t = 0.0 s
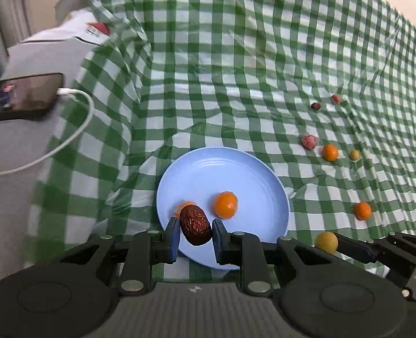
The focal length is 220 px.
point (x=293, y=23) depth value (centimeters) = 49.1
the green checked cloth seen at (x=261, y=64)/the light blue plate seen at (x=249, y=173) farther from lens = green checked cloth
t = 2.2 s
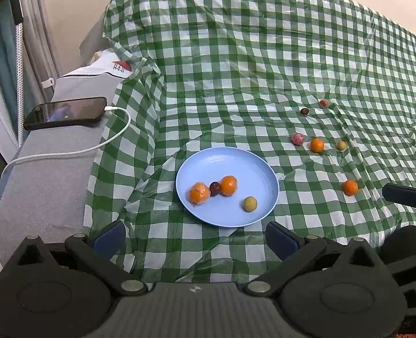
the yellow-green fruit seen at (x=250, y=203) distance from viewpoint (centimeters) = 38.4
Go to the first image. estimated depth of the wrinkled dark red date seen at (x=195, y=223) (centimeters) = 13.7
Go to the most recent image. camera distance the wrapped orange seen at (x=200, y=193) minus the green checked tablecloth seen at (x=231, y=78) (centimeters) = -28.9
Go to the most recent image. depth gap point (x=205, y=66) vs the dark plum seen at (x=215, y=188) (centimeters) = 25.0
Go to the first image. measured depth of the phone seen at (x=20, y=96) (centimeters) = 17.3
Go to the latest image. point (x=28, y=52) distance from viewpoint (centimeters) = 52.9
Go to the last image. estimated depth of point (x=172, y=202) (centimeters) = 39.9
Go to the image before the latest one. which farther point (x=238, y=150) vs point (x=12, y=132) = point (x=238, y=150)
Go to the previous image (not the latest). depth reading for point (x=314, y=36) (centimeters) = 51.3
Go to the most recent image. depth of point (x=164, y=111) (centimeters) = 61.7
